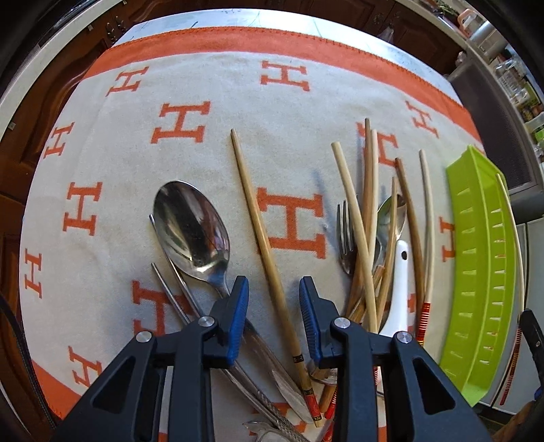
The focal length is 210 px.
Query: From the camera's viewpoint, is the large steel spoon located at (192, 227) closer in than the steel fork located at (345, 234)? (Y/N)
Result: Y.
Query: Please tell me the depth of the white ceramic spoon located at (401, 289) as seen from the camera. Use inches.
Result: Roughly 5 inches.
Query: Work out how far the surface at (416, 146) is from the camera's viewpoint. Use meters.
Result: 0.17 meters from the camera.
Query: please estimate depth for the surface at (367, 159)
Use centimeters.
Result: Its depth is about 14 centimeters.
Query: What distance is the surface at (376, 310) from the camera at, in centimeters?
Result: 12 centimeters.
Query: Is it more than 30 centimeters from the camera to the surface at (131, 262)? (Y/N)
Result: N.
